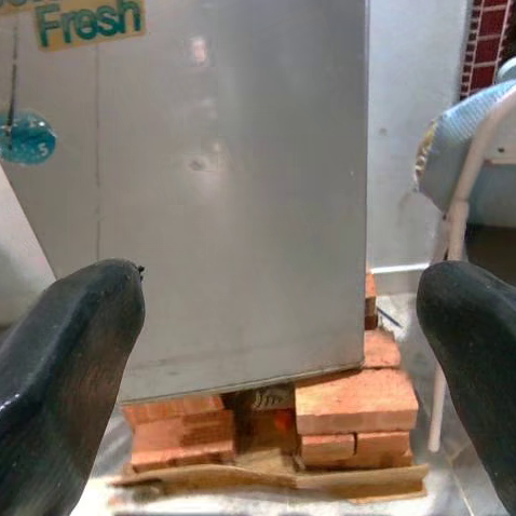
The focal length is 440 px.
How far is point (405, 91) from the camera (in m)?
0.879
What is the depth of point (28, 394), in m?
0.057
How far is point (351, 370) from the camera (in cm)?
79.5
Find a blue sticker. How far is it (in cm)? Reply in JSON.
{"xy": [23, 138], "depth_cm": 49.0}
